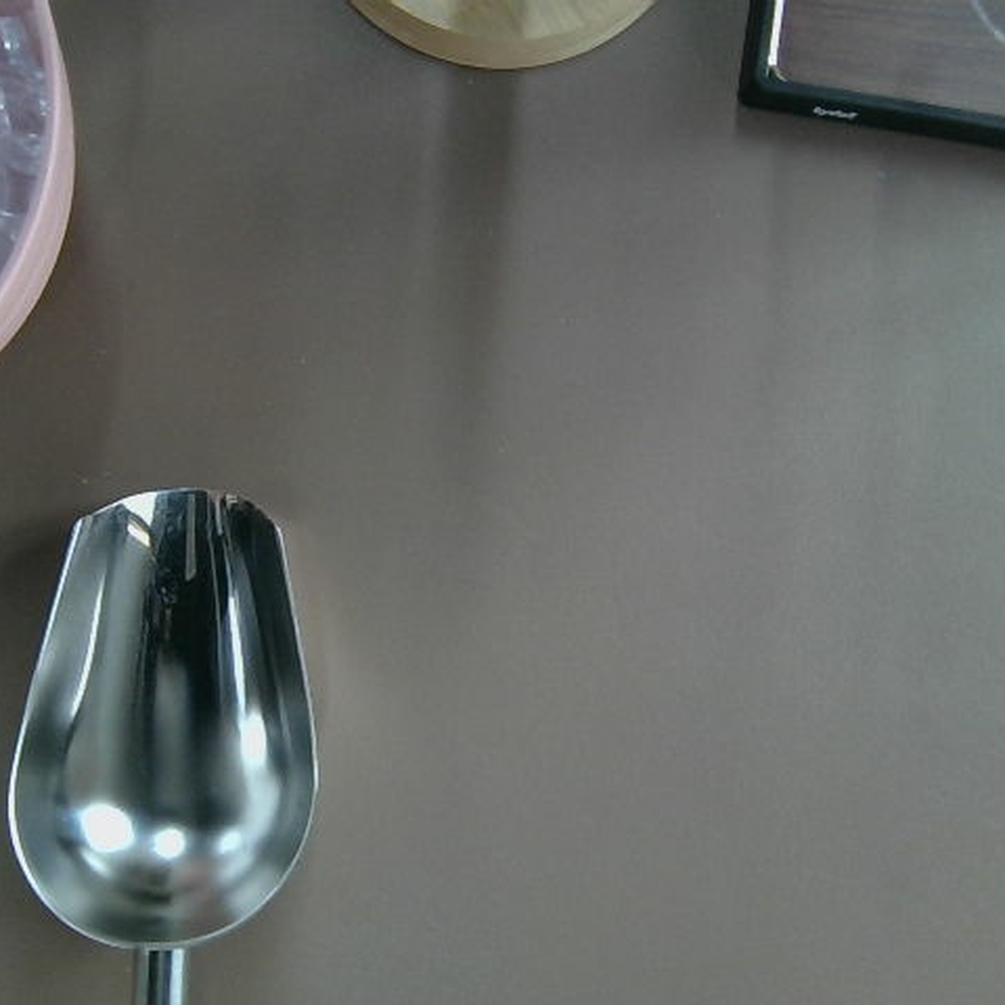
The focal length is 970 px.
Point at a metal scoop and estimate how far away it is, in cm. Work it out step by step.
Position in the image: (166, 765)
Opposite edges: (131, 947), (221, 497)
Apparent size = sqrt((221 - 131)^2 + (947 - 497)^2) = 459 px
True size: about 14.6 cm
Distance from the camera = focal length * true size / apparent size = 970 * 14.6 / 459 = 30.9 cm
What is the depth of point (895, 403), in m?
0.36
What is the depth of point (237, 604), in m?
0.33
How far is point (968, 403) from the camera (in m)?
0.36
